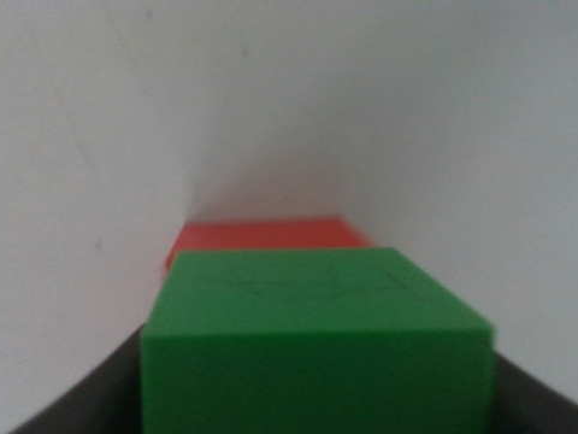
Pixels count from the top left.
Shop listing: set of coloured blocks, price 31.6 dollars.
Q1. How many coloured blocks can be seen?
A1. Two blocks

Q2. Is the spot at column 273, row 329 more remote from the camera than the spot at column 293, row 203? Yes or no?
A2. no

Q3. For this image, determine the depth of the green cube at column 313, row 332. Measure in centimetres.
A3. From the lens, the green cube at column 313, row 332 is about 8.6 cm away.

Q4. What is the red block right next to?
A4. The red block is right next to the green block.

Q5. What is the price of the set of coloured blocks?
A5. 31.6 dollars

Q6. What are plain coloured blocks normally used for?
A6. Stacking and building

